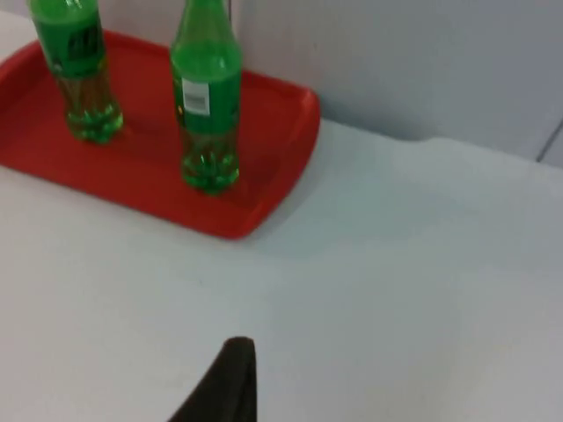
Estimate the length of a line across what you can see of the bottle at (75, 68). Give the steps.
Real size ≈ 5.4 cm
Edge pixels: (52, 74), (106, 62)
Size in pixels = √((106 - 52)² + (74 - 62)²) = 55 px
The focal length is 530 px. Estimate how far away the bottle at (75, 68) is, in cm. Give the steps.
Depth = focal length · real size / size in pixels = 530 · 5.4 / 55 = 52.0 cm
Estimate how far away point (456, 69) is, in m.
0.585
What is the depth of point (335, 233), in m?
0.563
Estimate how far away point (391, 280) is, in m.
0.533
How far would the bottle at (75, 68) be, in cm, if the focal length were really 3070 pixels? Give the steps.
Depth = focal length · real size / size in pixels = 3070 · 5.4 / 55 = 301.4 cm
